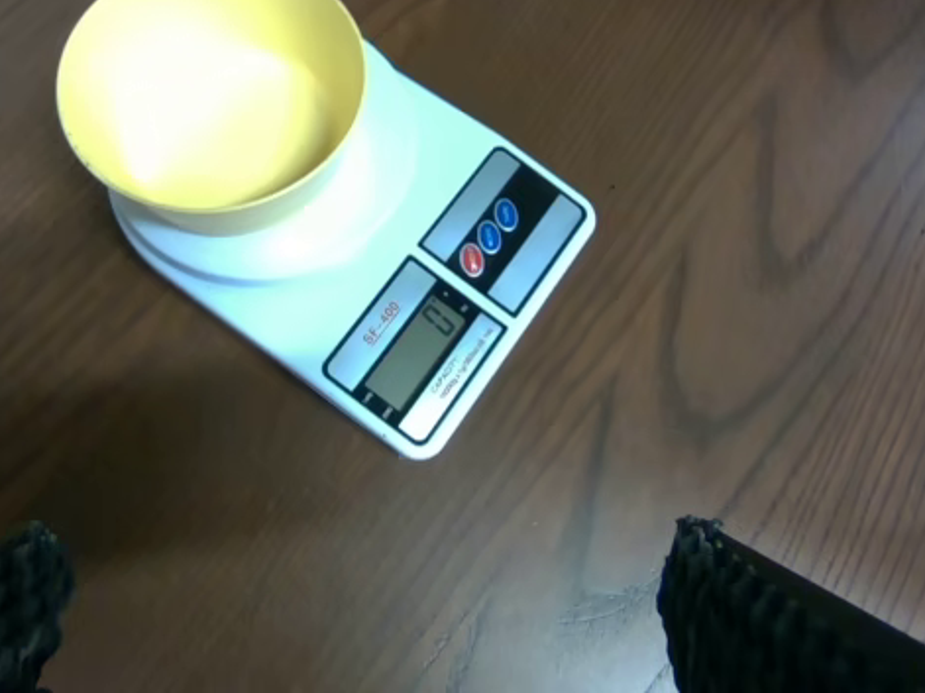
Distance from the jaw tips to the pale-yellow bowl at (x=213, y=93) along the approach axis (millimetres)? 235 mm
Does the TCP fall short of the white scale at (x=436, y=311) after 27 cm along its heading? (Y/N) N
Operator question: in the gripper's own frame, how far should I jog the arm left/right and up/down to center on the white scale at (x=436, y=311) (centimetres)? 2.9 cm to the right, then 4.2 cm down
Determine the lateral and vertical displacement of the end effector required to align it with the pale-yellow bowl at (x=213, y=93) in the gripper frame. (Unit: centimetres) 7.1 cm to the left, then 4.6 cm up
